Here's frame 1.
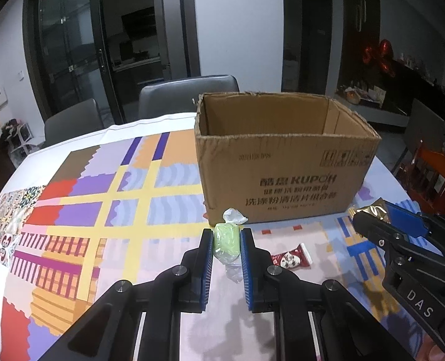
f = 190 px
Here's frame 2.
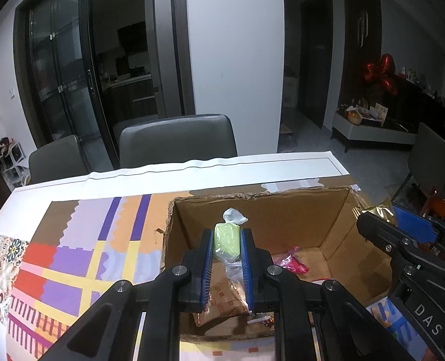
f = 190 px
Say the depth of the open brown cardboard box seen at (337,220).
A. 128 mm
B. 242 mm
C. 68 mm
B
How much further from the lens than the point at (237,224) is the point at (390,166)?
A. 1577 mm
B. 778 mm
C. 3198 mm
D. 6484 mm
A
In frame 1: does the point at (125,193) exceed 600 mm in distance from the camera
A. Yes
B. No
B
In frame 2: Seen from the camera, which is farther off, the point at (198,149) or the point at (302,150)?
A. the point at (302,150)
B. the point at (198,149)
A
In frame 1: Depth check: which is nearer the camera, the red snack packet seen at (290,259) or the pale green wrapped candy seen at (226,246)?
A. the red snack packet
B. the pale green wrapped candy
B
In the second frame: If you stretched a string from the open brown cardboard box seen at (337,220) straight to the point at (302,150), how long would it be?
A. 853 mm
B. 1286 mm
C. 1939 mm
C
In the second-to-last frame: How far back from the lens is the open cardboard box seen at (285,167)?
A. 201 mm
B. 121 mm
A
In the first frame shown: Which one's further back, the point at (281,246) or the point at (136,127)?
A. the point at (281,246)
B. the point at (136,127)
B
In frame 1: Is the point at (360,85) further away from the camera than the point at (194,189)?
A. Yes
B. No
A
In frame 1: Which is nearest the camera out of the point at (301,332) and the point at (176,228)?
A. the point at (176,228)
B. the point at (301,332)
B
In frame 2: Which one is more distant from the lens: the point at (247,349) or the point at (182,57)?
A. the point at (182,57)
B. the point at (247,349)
A
